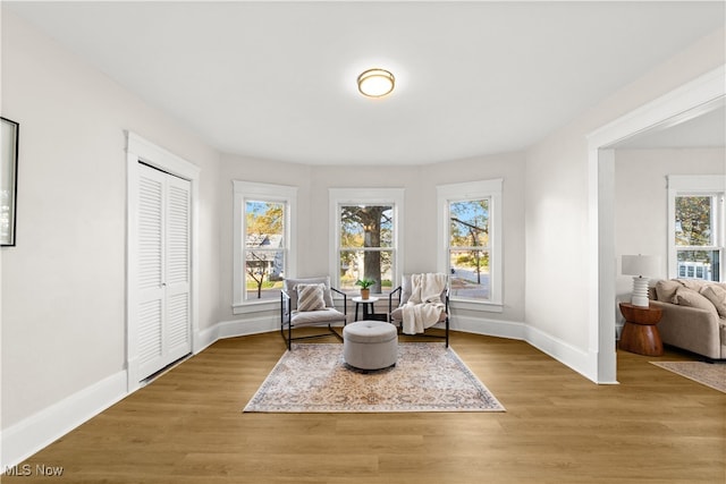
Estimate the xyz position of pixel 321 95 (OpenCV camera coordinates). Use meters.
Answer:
(-0.36, -1.28, 2.90)

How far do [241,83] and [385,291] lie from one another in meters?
3.63

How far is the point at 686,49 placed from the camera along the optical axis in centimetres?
224

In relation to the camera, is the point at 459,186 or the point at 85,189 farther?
the point at 459,186

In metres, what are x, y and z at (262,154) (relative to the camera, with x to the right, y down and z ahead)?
(-1.42, -1.24, 4.67)

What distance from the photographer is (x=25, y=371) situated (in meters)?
1.98

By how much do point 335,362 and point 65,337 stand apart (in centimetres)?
229

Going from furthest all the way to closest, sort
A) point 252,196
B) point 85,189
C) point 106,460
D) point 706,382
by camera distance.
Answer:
point 252,196 → point 706,382 → point 85,189 → point 106,460

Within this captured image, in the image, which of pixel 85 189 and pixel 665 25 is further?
pixel 85 189

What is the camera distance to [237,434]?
2211 millimetres

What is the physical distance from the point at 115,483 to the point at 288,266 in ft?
11.2

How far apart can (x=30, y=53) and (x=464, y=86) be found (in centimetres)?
295

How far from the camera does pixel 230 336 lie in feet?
15.0

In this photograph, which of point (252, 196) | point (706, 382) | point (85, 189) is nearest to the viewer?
point (85, 189)

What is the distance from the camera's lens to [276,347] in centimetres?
412

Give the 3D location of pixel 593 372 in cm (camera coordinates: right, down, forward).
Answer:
(216, 122, 309)

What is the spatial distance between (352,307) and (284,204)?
6.32ft

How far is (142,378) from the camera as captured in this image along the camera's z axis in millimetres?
3021

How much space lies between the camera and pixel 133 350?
2.87 m

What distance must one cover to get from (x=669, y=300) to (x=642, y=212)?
120cm

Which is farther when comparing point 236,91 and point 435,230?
point 435,230

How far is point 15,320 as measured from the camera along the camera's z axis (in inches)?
76.0

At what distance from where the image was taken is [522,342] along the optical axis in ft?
14.2
